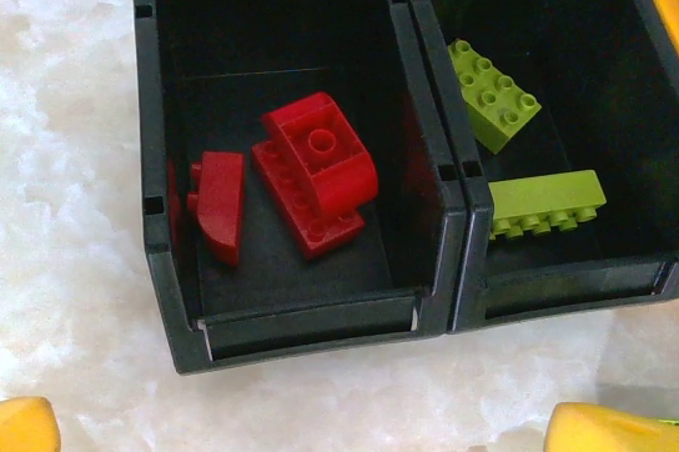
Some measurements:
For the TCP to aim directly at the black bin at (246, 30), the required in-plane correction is 29 millimetres left and 61 millimetres up.
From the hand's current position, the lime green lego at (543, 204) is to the right.
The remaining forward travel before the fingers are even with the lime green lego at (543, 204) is 157 millimetres.
